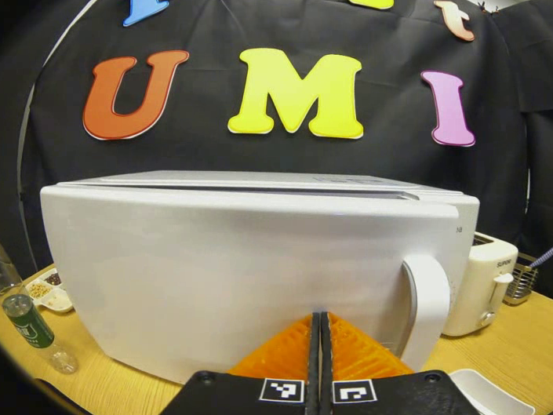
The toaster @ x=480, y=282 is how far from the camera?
22.0 cm.
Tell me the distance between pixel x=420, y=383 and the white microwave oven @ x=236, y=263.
11.6 cm.
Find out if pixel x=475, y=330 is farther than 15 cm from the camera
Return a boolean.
True
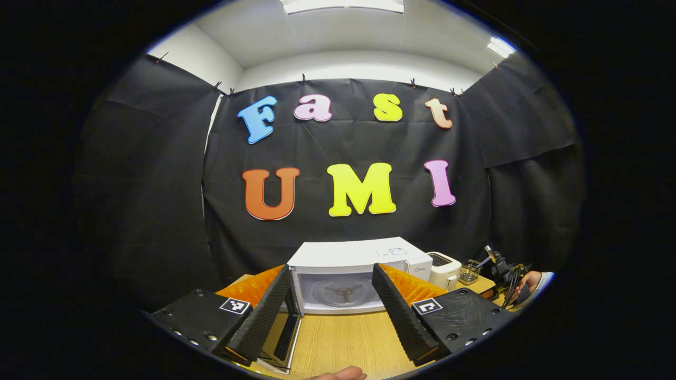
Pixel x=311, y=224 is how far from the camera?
79.1 cm.
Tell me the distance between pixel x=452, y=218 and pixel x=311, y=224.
77.5 cm.
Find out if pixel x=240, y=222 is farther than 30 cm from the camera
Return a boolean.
True
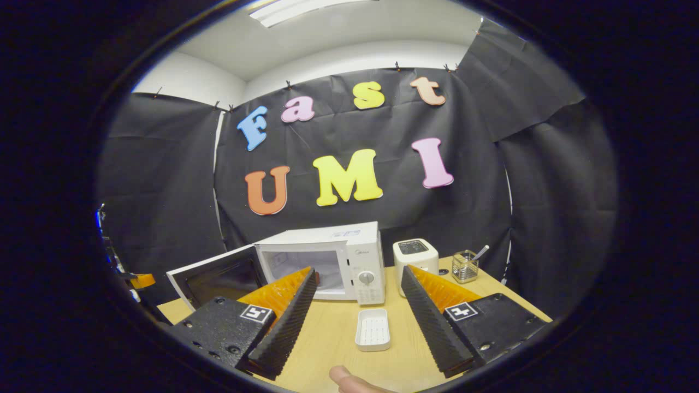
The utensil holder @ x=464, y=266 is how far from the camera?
46.1 cm.
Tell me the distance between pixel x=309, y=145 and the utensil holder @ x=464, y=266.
100.5 cm.
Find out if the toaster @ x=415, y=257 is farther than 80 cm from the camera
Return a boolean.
False
